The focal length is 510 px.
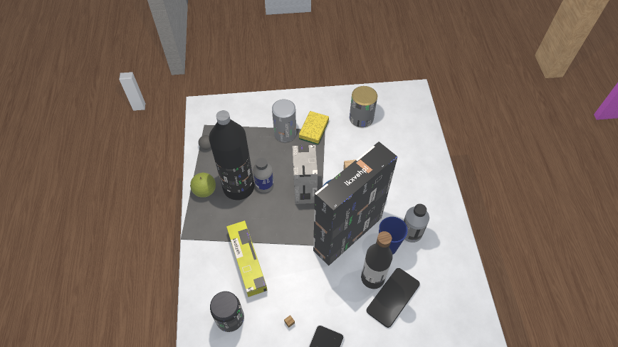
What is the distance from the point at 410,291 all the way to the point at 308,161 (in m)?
0.41

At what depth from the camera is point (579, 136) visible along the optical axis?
2.62 metres

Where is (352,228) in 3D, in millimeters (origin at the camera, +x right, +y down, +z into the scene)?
(106, 133, 1225)

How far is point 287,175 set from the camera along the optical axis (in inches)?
56.38

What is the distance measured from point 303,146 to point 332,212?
29.9 centimetres

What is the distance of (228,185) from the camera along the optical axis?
1327 millimetres

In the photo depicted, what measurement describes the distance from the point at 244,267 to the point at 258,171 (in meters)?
0.25

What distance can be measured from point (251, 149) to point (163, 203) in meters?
1.09

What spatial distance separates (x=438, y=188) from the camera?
4.635 ft

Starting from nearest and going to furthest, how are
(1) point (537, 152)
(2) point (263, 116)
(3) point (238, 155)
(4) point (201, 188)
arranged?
1. (3) point (238, 155)
2. (4) point (201, 188)
3. (2) point (263, 116)
4. (1) point (537, 152)

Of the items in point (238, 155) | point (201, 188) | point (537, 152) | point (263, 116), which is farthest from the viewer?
point (537, 152)

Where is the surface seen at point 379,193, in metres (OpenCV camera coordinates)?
(0.167, 0.046, 1.195)

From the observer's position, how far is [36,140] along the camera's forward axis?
260.4 cm

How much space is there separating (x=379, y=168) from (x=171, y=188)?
158.5 centimetres

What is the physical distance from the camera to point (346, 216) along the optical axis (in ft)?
3.70

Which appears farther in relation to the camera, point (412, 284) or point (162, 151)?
point (162, 151)

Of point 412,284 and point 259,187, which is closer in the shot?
point 412,284

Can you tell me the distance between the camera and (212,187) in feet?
4.46

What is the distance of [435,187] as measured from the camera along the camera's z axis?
55.67 inches

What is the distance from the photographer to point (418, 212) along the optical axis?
1227 millimetres

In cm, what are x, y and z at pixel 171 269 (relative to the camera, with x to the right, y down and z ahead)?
(-60.1, 42.3, 222.7)

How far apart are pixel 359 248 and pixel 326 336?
0.803 feet
